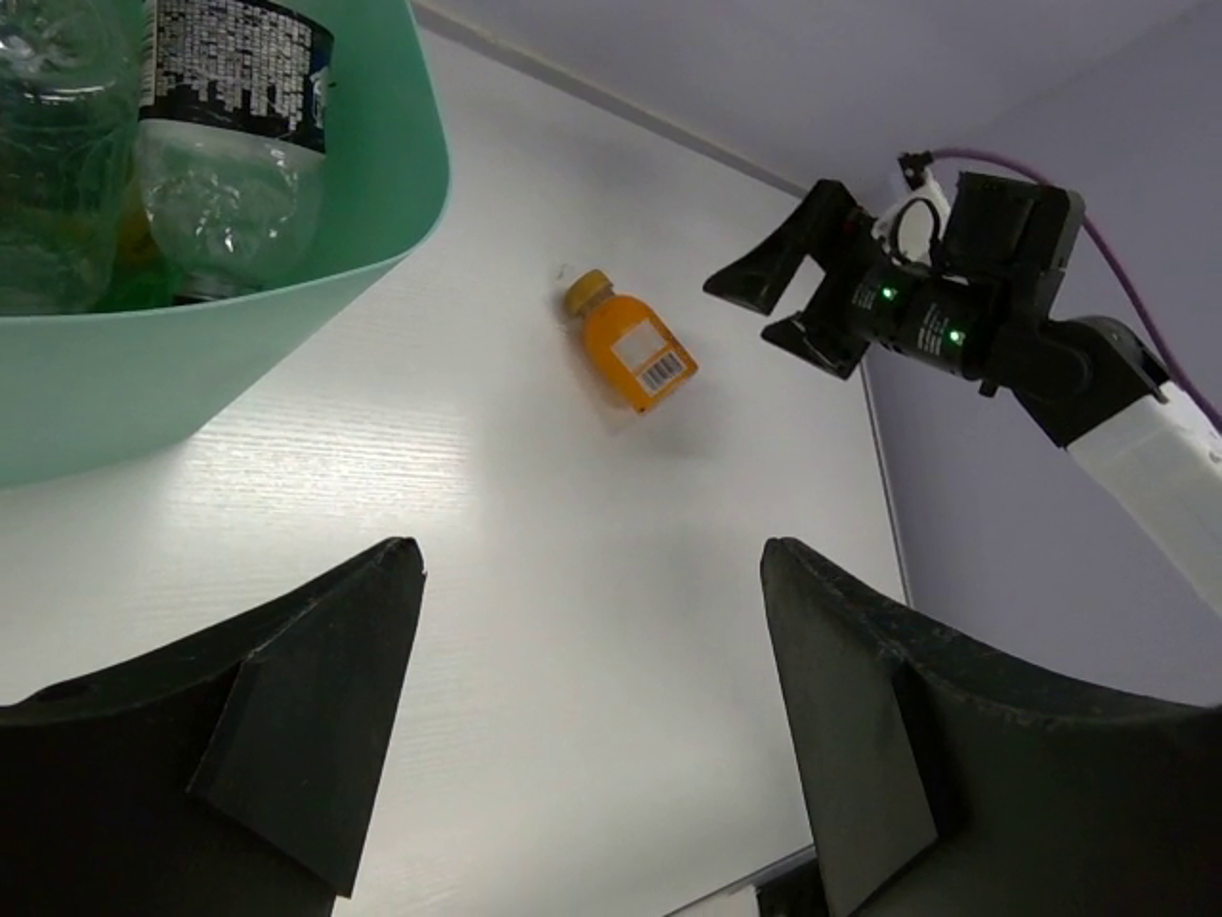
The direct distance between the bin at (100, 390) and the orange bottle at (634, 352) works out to 40.4 cm.
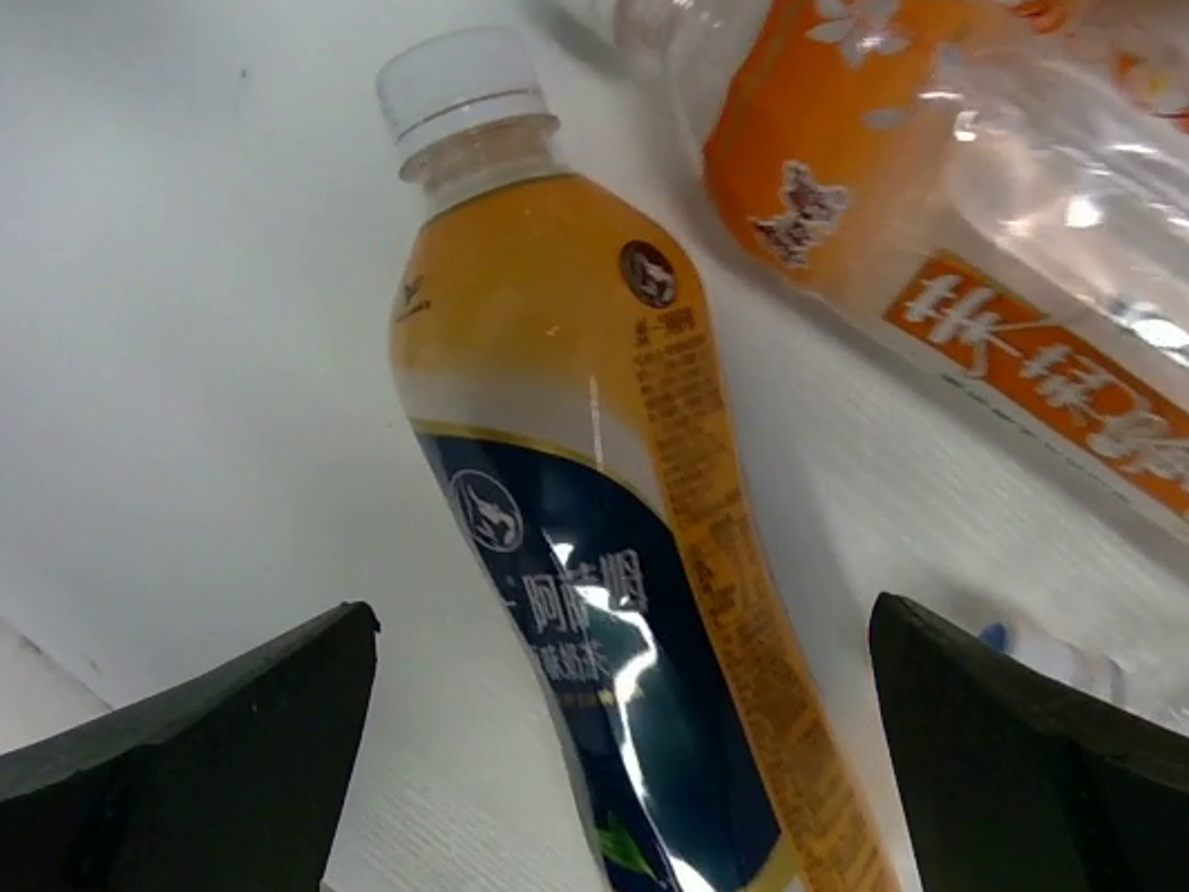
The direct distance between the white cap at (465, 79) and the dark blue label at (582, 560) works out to 8.8 cm.
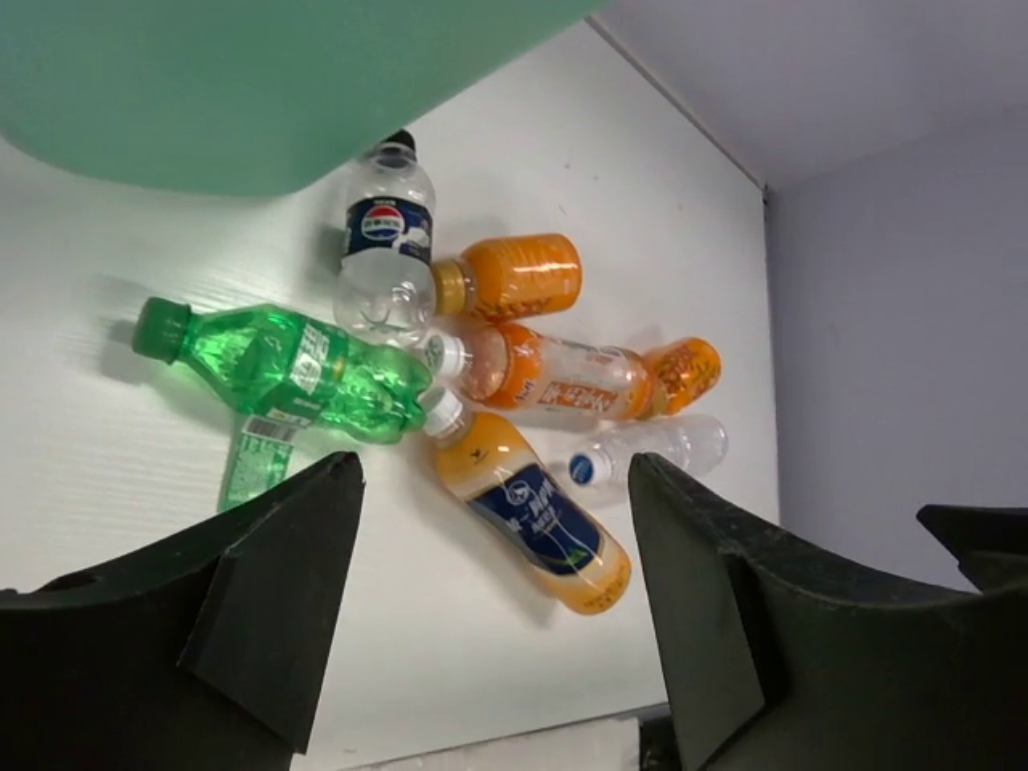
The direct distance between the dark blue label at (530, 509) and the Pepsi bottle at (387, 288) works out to 17.8 cm.
